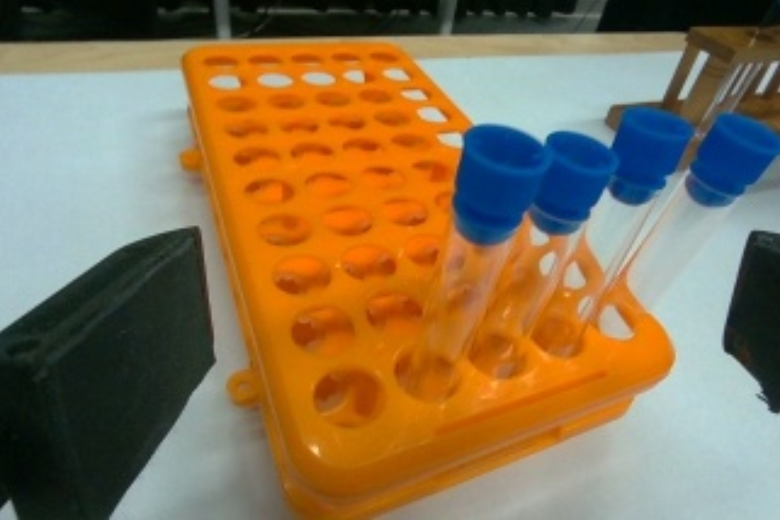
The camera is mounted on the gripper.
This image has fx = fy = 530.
what depth is the blue cap seen at <506, 161> at
99 mm
what depth is the orange rack seen at <329, 127> at
237 mm
what depth is the test tube seen at <584, 161> at
115 mm
Need to know how long the blue cap seen at <506, 161> is before moving on.
22 mm
